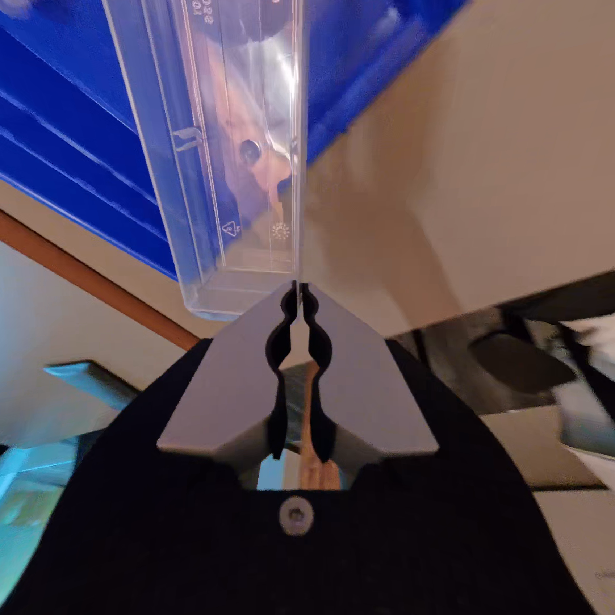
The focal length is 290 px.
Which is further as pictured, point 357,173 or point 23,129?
point 357,173

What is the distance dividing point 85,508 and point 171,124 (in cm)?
14.3

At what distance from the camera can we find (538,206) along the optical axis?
0.879 feet

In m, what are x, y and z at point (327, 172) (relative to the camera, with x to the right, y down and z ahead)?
(0.016, -0.115, 0.256)

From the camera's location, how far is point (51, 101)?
7.79 inches

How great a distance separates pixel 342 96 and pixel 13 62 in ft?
0.707

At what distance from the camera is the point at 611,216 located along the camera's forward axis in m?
0.270

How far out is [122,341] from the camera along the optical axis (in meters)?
0.437

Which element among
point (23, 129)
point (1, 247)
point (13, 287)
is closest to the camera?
point (23, 129)

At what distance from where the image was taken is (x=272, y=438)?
71 mm

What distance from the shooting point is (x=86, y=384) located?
0.527 meters

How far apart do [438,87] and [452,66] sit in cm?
1.3

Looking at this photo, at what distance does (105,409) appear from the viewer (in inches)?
26.68

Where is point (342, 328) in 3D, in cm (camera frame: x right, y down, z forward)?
(1.2, 0.8, 10.2)

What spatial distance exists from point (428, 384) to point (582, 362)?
2.366 feet

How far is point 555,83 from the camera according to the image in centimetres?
20.4

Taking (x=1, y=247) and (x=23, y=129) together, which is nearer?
(x=23, y=129)

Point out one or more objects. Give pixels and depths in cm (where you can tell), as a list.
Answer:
- clear plastic drawer (222, 137)
- blue bin (45, 126): 19.0 cm
